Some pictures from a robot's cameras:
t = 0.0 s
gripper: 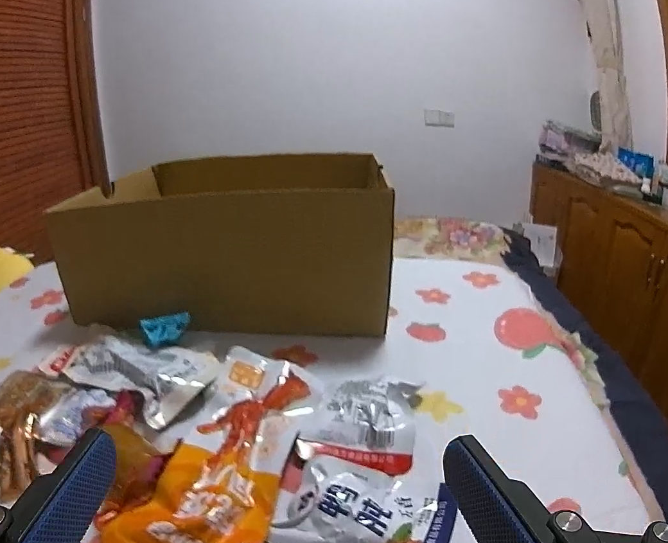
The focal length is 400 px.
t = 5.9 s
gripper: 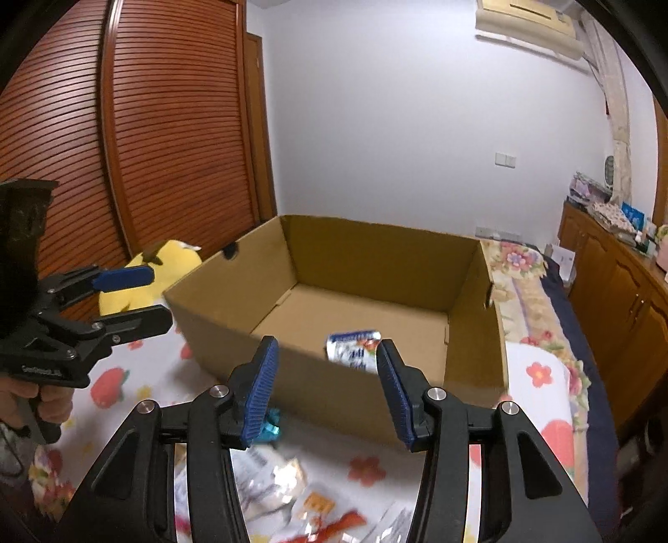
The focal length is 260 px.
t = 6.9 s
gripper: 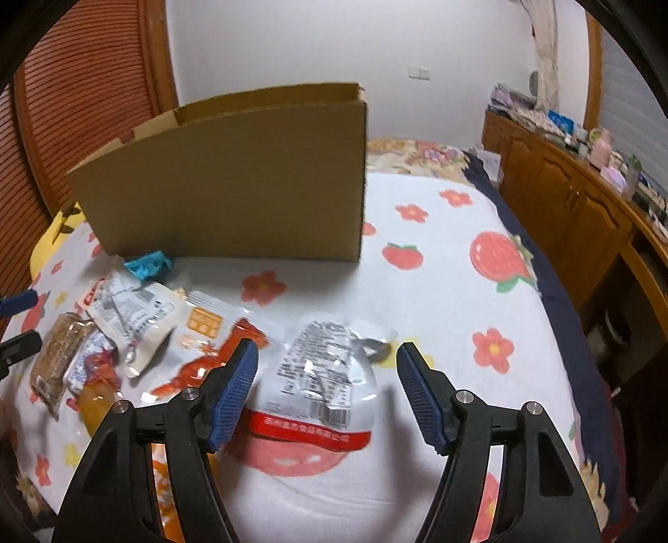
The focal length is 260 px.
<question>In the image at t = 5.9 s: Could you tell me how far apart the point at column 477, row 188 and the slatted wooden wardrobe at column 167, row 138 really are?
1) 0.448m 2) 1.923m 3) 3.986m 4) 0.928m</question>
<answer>2</answer>
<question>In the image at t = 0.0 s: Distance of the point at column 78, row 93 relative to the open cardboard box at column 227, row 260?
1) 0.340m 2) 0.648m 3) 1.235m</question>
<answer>3</answer>
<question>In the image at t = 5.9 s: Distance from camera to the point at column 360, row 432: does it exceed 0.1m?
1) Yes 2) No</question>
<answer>1</answer>
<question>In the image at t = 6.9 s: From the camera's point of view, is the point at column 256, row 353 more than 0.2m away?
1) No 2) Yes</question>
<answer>1</answer>
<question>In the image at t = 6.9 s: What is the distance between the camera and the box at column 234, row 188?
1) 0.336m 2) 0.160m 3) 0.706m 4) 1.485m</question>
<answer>2</answer>
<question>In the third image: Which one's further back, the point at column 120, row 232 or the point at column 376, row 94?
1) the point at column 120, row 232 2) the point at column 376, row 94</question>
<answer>2</answer>
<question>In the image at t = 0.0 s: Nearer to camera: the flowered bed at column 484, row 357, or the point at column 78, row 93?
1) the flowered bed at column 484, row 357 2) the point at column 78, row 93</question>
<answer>1</answer>
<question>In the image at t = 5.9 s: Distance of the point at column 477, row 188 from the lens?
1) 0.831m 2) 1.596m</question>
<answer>2</answer>
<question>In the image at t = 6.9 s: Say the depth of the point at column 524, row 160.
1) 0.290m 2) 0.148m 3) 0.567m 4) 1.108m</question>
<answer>4</answer>
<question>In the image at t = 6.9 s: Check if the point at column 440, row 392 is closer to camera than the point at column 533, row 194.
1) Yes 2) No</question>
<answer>1</answer>
